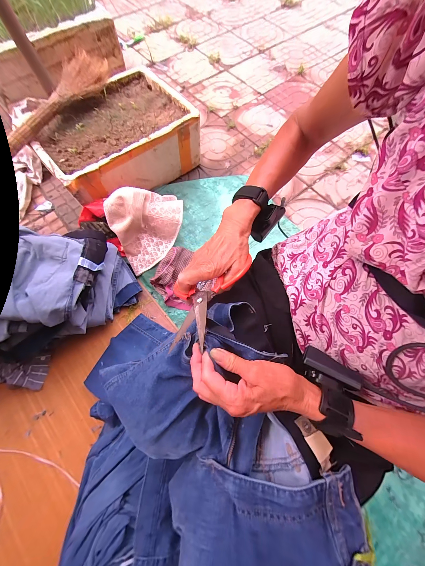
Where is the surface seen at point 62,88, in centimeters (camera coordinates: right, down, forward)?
(-57.9, -75.3, 78.1)

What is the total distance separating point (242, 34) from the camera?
1.265 m

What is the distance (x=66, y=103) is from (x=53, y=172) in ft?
1.059

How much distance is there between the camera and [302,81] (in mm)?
1109

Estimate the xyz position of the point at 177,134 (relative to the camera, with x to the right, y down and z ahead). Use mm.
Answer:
(-127, -542, 736)

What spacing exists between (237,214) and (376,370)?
0.283m

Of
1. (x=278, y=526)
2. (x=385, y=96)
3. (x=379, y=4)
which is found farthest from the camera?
(x=278, y=526)

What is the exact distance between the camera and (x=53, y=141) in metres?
0.747

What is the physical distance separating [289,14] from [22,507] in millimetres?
2590

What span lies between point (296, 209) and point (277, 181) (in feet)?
1.962

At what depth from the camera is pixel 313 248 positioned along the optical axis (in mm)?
329

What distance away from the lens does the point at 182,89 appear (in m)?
1.112

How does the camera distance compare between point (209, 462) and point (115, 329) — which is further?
point (115, 329)

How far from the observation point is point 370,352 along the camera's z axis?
0.810 ft

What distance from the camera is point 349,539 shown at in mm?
230

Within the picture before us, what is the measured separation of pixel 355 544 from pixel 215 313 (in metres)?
0.308

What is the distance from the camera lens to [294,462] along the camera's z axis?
9.84 inches

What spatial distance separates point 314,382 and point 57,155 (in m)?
1.003

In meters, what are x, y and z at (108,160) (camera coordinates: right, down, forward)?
(-0.344, -0.406, 0.667)

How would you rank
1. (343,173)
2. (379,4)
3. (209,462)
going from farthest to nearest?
(343,173)
(209,462)
(379,4)

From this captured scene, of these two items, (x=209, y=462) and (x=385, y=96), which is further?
(x=209, y=462)

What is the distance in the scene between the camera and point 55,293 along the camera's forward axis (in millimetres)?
491

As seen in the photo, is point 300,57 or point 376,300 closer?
point 376,300
